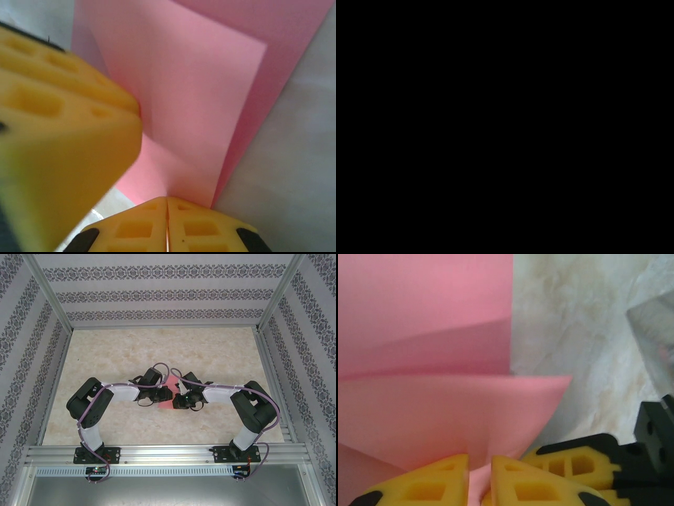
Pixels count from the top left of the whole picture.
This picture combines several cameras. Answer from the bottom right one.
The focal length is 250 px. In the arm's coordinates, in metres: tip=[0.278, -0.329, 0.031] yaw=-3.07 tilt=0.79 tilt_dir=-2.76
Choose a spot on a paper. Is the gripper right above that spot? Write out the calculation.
Paper: at (420, 411)
Going straight down, the gripper lands at: (458, 452)
Error right in the image: about -0.015 m
Error up in the image: about 0.022 m
Image right, in the arm's axes = (cos(yaw), sin(yaw)) = (cos(-3.07), sin(-3.07)) = (-0.997, -0.072)
Image up, in the arm's axes = (-sin(yaw), cos(yaw)) = (0.072, -0.997)
Move = error right * image right + error up * image up = -0.015 * (-0.997, -0.072) + 0.022 * (0.072, -0.997) = (0.017, -0.021) m
Target = tip + move = (0.278, -0.329) + (0.017, -0.021) = (0.295, -0.350) m
Distance to move = sqrt(0.017^2 + (-0.021)^2) = 0.027 m
Lined up (within 0.02 m)? 0.027 >= 0.02, so no
